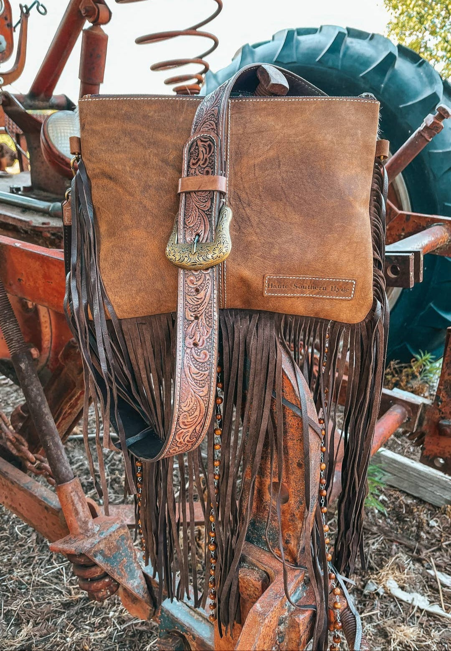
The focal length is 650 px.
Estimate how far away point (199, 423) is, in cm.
62.2
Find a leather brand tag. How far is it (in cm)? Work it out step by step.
Pixel: (309, 287)
Edges: (263, 285), (355, 289)
Span in the image = √((355 − 263)² + (289 − 285)²) = 92 px
Physical span ≈ 9.0 cm
Depth = focal length × physical span / span in the image = 650 × 9.0 / 92 = 63.6 cm
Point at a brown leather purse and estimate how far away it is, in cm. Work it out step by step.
Pixel: (230, 287)
Edges: (222, 623), (238, 72)
Span in the image = √((238 − 222)² + (623 − 72)²) = 551 px
Physical span ≈ 54.1 cm
Depth = focal length × physical span / span in the image = 650 × 54.1 / 551 = 63.8 cm
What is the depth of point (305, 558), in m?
0.686
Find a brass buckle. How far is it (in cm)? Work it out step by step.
Pixel: (201, 249)
Edges: (171, 262), (229, 232)
Span in the image = √((229 − 171)² + (262 − 232)²) = 65 px
Physical span ≈ 6.0 cm
Depth = focal length × physical span / span in the image = 650 × 6.0 / 65 = 60.0 cm
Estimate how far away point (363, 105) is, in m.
0.610
